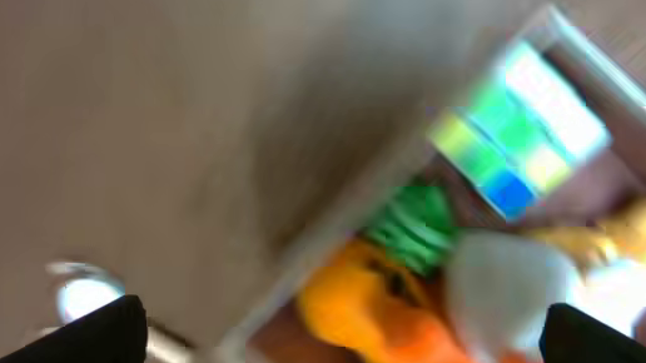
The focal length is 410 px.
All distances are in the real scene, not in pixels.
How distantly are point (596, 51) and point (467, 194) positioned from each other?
0.322 ft

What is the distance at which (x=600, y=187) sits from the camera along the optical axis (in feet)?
0.707

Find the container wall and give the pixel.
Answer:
[642, 99]

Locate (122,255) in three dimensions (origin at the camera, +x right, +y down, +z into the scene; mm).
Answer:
(-141, 52, 296)

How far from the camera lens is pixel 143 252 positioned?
0.292 m

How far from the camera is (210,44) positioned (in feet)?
0.777

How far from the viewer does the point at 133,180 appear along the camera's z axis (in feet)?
0.903

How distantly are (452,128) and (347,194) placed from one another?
93mm

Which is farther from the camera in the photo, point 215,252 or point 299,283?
point 215,252

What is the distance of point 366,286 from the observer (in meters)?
0.196

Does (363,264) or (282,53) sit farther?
(282,53)

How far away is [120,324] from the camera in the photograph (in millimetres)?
88

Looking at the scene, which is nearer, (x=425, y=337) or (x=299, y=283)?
(x=425, y=337)

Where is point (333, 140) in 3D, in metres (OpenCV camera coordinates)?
(0.007, -0.024, 0.240)

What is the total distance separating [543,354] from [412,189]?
4.49 inches

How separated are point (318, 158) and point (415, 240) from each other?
8.1 centimetres

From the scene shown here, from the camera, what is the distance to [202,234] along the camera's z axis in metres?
0.278

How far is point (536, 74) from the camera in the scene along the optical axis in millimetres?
155
